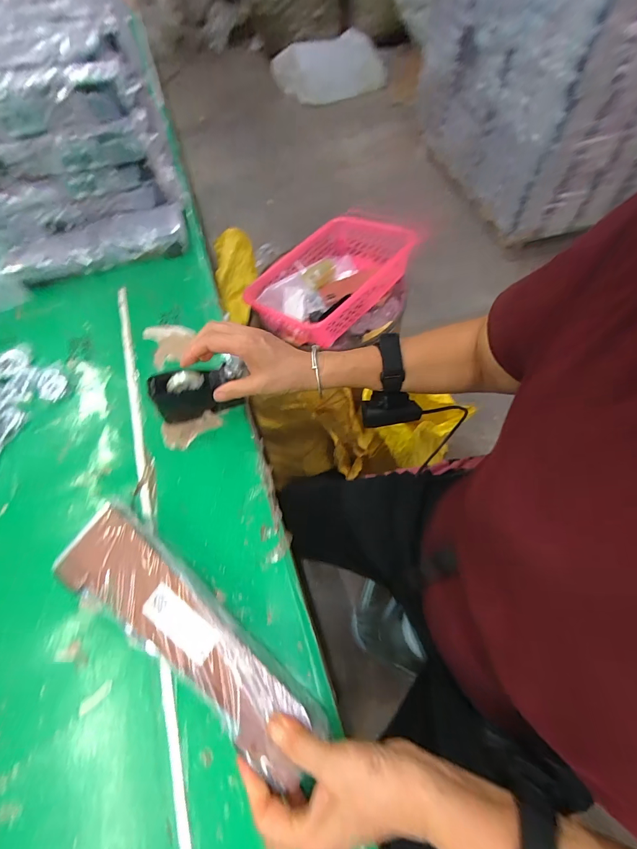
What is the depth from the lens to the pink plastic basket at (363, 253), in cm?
83.1
